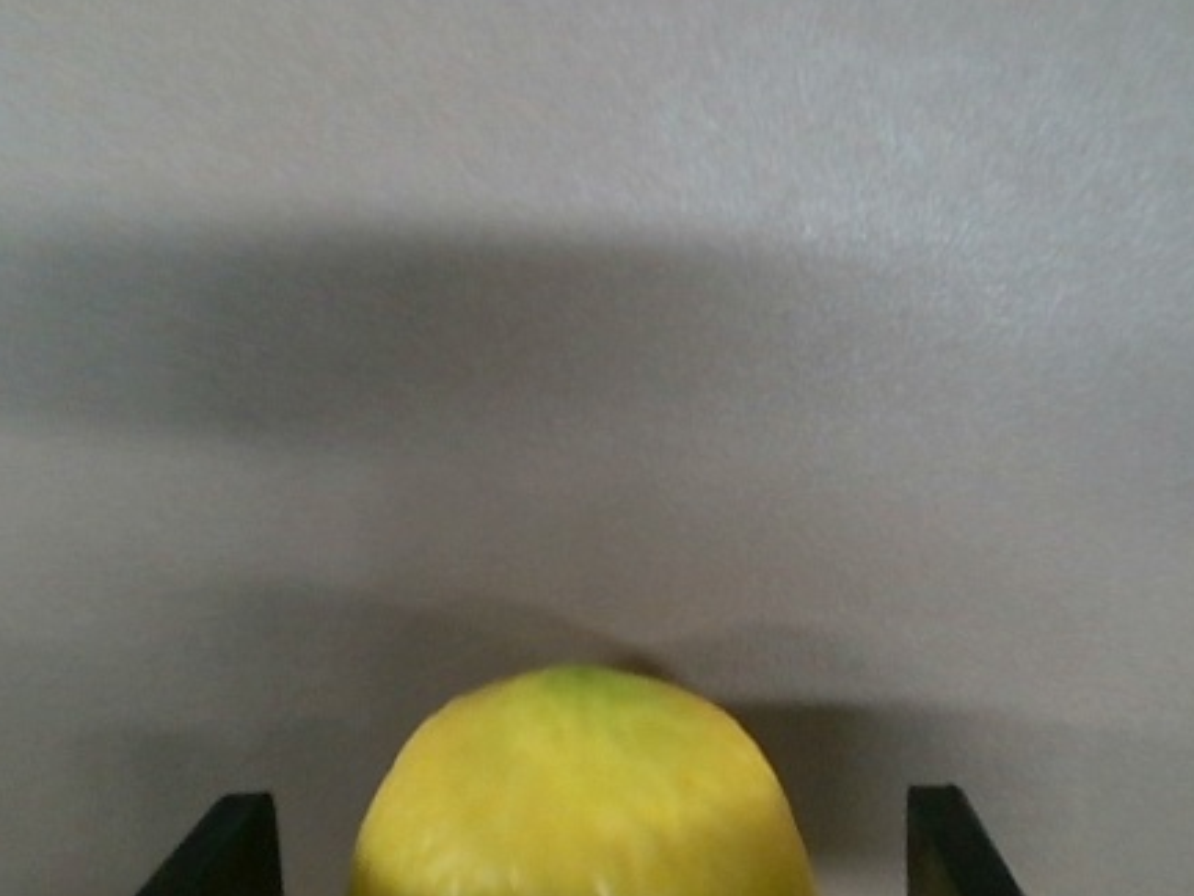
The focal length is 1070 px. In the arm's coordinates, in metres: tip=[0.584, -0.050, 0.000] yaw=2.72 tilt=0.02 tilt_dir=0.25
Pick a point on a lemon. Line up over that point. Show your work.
Lemon: pixel (583, 894)
Spot straight below the gripper: (595, 803)
Offset right in the picture ≈ 0.002 m
Offset up in the picture ≈ 0.012 m (measured parallel to the ground, though from here the point appears below the landing spot)
Picture right, in the arm's axes = (cos(yaw), sin(yaw)) = (cos(2.72), sin(2.72)) = (-0.912, 0.409)
Picture up, in the arm's axes = (-sin(yaw), cos(yaw)) = (-0.409, -0.912)
Move = offset right × picture right + offset up × picture up = 0.002 × (-0.912, 0.409) + 0.012 × (-0.409, -0.912) = (-0.007, -0.010) m
Goal = tip + move = (0.584, -0.050) + (-0.007, -0.010) = (0.577, -0.060) m
Distance to move = √((-0.007)² + (-0.010)²) = 0.012 m
Lined up already (within 0.02 m)? 0.012 < 0.02, so yes
